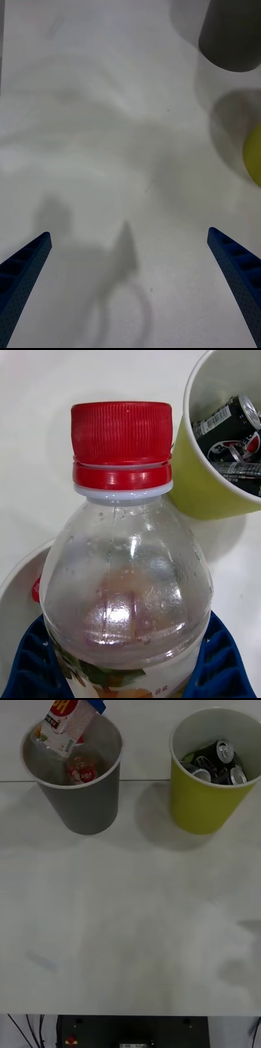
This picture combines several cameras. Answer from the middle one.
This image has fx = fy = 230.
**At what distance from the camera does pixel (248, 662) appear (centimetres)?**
~41.9 centimetres

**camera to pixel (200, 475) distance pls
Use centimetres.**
~26.6 centimetres

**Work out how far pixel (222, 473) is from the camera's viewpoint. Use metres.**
~0.302 metres

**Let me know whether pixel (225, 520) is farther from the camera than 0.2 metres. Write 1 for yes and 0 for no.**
1

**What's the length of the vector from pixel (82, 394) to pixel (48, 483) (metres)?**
~0.210 metres

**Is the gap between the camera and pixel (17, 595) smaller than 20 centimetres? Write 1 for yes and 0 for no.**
0

